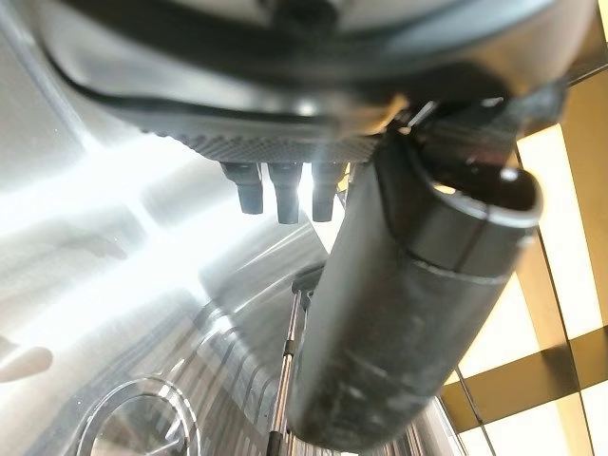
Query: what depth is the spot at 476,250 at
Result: 0.052 m.
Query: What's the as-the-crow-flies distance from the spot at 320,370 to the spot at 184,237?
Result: 0.316 m.
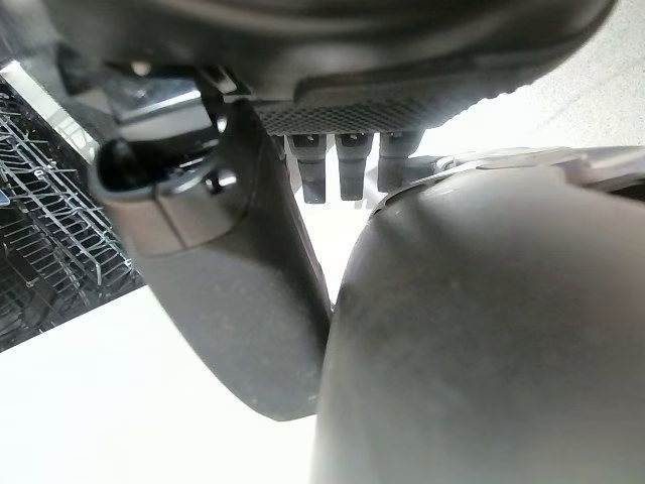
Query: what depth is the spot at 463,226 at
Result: 0.080 m.
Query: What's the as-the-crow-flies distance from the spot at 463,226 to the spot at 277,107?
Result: 0.054 m.
